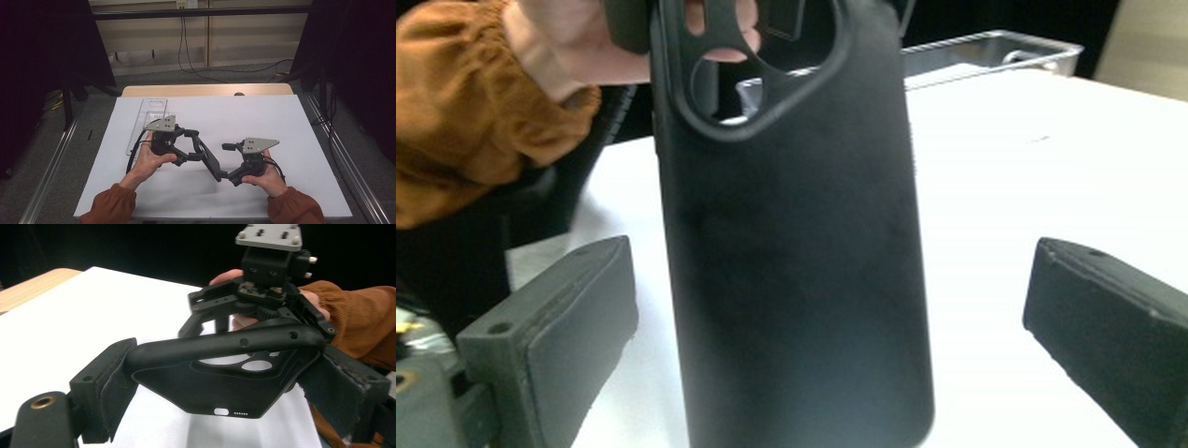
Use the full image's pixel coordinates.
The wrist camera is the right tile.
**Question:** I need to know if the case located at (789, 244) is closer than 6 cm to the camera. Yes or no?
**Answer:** No

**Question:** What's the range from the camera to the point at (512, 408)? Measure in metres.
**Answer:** 0.065 m

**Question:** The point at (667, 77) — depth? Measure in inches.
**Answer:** 3.3 in

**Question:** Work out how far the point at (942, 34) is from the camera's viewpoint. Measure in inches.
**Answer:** 40.4 in

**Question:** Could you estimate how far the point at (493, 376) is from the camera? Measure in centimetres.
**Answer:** 6.4 cm

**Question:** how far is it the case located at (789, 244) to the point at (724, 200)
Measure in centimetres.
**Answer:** 1.9 cm

